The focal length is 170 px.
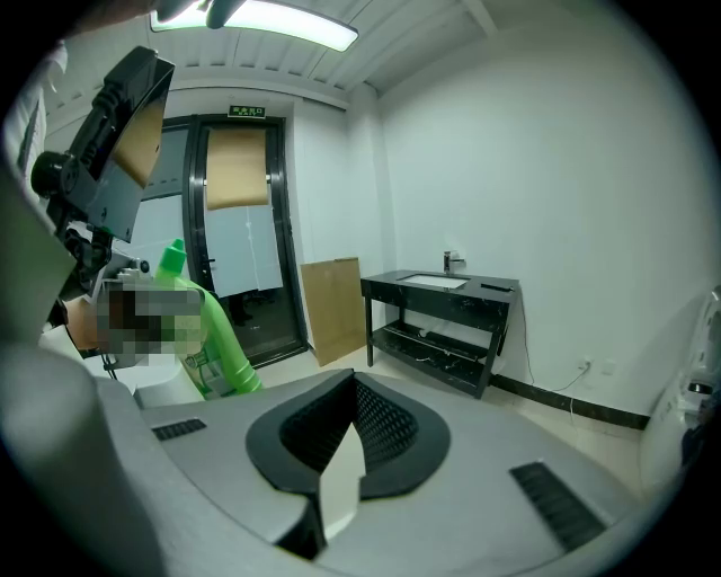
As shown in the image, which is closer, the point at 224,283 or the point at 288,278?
the point at 224,283

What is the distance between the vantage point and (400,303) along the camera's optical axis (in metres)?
1.035

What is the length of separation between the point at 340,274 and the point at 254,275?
823 millimetres

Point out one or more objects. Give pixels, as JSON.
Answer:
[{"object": "bottle", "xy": [208, 339]}]

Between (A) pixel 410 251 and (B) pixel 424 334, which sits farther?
(A) pixel 410 251

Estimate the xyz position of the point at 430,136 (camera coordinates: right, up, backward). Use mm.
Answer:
(565, 1153, -992)

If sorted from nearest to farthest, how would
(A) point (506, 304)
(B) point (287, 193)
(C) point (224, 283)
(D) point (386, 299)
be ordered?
(A) point (506, 304) < (D) point (386, 299) < (C) point (224, 283) < (B) point (287, 193)

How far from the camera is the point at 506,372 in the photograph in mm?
930

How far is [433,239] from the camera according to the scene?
4.103 ft

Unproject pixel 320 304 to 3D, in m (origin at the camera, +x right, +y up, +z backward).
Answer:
(-0.330, -0.161, -1.495)

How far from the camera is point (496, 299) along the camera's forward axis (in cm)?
59.7

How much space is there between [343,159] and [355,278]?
120.9 centimetres

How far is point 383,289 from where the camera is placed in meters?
1.133

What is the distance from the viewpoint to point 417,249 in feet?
4.573

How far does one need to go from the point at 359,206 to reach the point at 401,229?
1.484 ft

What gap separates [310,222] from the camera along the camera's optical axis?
1374 mm

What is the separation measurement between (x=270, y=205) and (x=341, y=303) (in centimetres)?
117.3

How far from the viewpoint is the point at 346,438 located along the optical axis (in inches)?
32.46
